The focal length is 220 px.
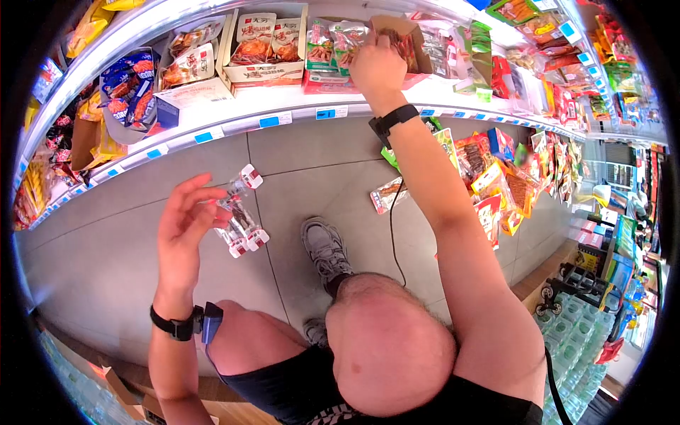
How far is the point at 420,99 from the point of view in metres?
0.542

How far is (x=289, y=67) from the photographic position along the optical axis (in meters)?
0.348

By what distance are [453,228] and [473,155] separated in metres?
0.599

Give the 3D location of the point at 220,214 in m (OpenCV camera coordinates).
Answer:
(-0.169, 0.009, 0.263)

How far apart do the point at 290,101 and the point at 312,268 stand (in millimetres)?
477

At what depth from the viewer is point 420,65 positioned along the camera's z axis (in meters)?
0.425

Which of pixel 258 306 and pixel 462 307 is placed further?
pixel 258 306

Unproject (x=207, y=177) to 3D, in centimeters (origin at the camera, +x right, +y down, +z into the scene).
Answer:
(-17.0, -3.8, 22.9)

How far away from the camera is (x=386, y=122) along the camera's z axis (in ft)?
1.075

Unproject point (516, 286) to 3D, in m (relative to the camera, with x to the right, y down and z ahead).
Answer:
(1.113, 0.506, 1.005)

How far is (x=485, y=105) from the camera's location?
610 millimetres

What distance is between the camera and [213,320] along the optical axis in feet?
0.786

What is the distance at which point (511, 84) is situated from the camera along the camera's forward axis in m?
0.474

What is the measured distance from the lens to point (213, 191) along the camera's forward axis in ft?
0.806

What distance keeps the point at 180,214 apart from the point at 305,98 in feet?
1.268

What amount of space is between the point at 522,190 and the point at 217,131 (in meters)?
1.126

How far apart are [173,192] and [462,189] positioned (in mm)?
399

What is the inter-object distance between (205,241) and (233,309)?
28.8cm

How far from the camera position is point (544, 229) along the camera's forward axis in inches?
39.89
